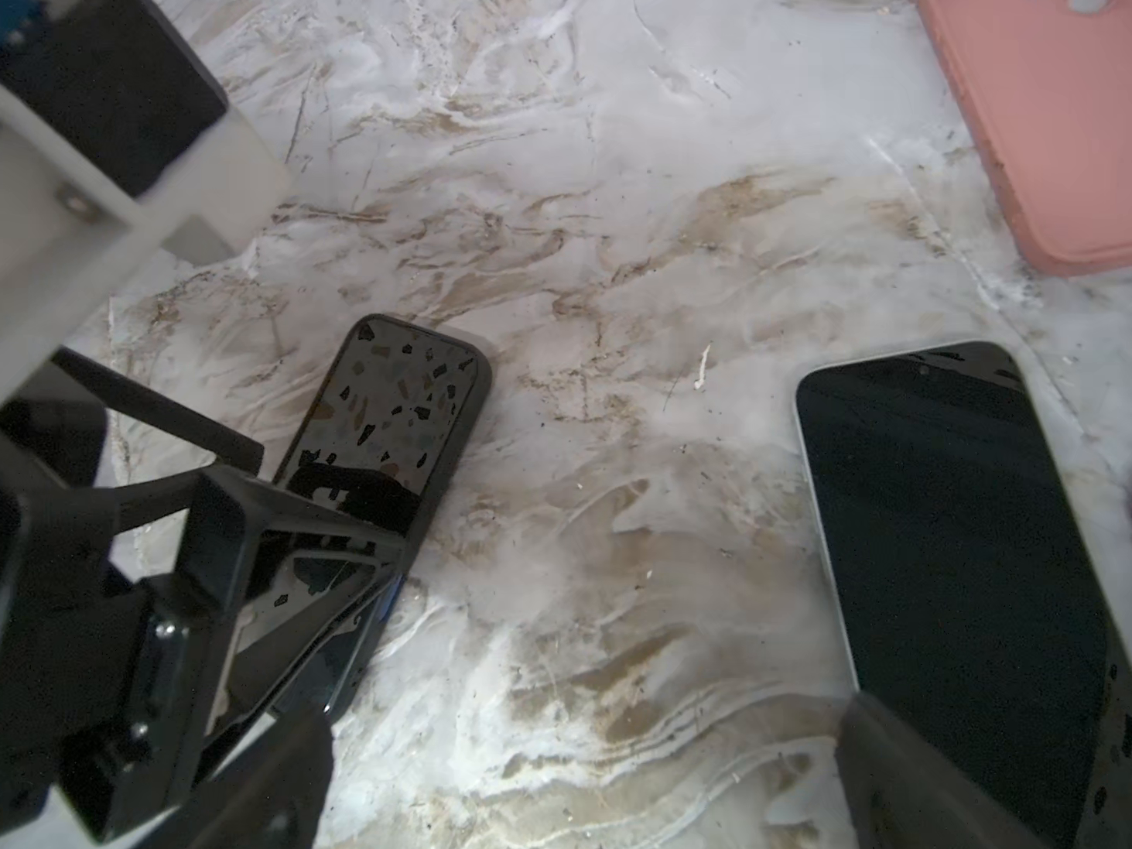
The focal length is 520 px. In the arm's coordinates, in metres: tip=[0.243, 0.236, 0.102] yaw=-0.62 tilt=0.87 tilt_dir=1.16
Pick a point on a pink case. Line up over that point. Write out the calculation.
Pink case: pixel (1131, 167)
Where the gripper would land: (648, 688)
Error right in the image ≈ 0.180 m
Error up in the image ≈ 0.157 m
Image right, in the arm's axes = (cos(yaw), sin(yaw)) = (cos(-0.62), sin(-0.62)) = (0.814, -0.581)
Image up, in the arm's axes = (-sin(yaw), cos(yaw)) = (0.581, 0.814)
Move = error right · image right + error up · image up = 0.180 · (0.814, -0.581) + 0.157 · (0.581, 0.814) = (0.238, 0.023) m
New position = tip + move = (0.243, 0.236) + (0.238, 0.023) = (0.481, 0.259) m
Distance to move = √(0.238² + 0.023²) = 0.239 m
Already lined up (within 0.02 m)? 0.239 ≥ 0.02, so no
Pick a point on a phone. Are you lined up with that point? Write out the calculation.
Phone: pixel (981, 638)
Where the gripper would land: (648, 688)
Error right in the image ≈ 0.097 m
Error up in the image ≈ 0.013 m
Image right, in the arm's axes = (cos(yaw), sin(yaw)) = (cos(-0.62), sin(-0.62)) = (0.814, -0.581)
Image up, in the arm's axes = (-sin(yaw), cos(yaw)) = (0.581, 0.814)
Move = error right · image right + error up · image up = 0.097 · (0.814, -0.581) + 0.013 · (0.581, 0.814) = (0.087, -0.046) m
New position = tip + move = (0.243, 0.236) + (0.087, -0.046) = (0.330, 0.190) m
Distance to move = √(0.087² + (-0.046)²) = 0.098 m
Lined up (within 0.02 m)? 0.098 ≥ 0.02, so no
